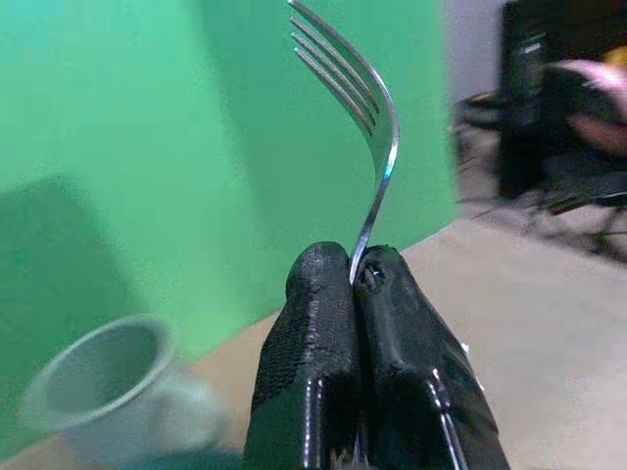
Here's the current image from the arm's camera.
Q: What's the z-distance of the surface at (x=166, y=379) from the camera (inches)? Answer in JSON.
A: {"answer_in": 9.7}
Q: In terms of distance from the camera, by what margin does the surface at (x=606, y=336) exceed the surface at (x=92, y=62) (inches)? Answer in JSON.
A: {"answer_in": 1.8}
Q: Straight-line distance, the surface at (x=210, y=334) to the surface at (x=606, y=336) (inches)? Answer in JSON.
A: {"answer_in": 12.9}
